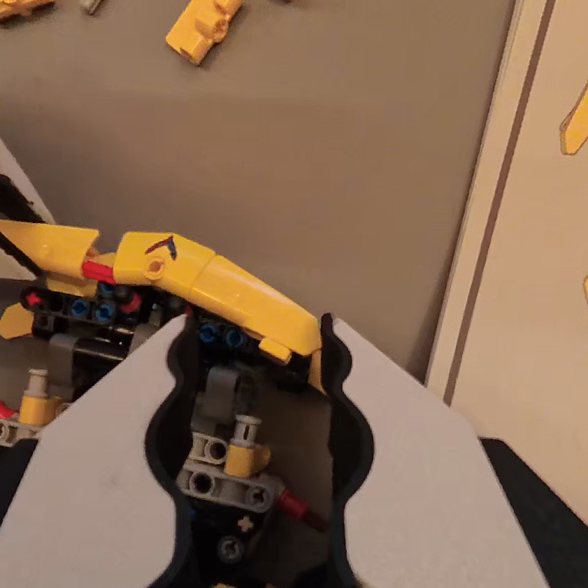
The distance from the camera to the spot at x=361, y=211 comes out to 17.9cm.
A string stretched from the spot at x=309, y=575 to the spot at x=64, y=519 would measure 10.6cm.
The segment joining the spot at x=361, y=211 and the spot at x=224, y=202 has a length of 4.4cm.
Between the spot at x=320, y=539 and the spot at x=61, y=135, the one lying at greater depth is the spot at x=61, y=135.
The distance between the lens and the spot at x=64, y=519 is 7.3cm.
